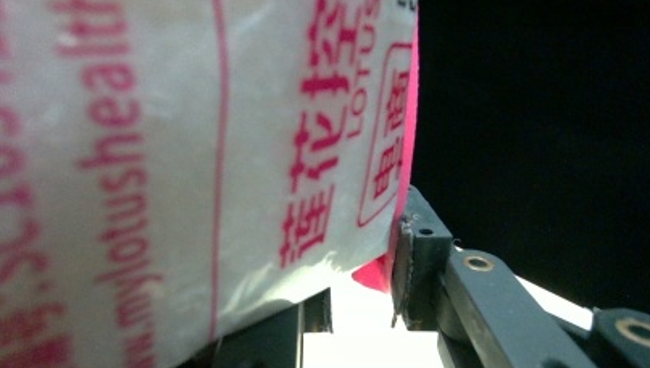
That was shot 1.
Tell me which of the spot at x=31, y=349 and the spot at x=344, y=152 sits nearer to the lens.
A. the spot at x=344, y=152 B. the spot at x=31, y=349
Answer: B
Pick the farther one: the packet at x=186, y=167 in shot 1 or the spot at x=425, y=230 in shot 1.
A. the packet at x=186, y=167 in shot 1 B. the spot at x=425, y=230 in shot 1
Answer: B
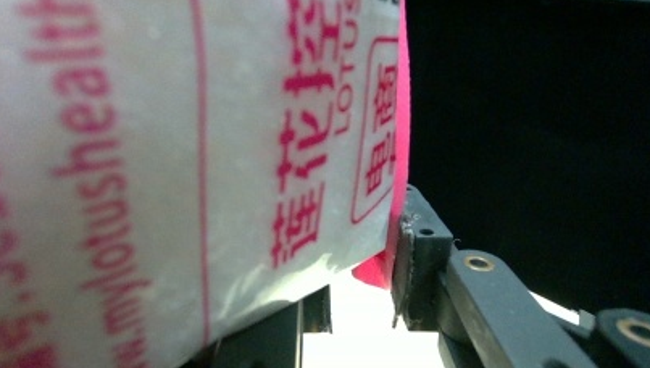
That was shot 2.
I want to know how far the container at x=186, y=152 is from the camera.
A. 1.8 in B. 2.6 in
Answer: A
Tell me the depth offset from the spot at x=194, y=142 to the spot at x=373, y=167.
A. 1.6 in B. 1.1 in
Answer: B
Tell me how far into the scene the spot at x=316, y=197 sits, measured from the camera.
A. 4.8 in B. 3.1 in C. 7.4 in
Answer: B
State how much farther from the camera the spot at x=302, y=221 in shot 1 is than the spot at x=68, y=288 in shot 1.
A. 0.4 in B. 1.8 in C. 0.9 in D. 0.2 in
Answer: C
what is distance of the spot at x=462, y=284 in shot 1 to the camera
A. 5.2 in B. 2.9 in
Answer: B
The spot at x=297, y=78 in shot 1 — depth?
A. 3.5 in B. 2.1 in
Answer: B
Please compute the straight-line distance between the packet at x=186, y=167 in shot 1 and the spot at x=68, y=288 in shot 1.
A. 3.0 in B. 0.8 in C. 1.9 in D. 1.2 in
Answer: B
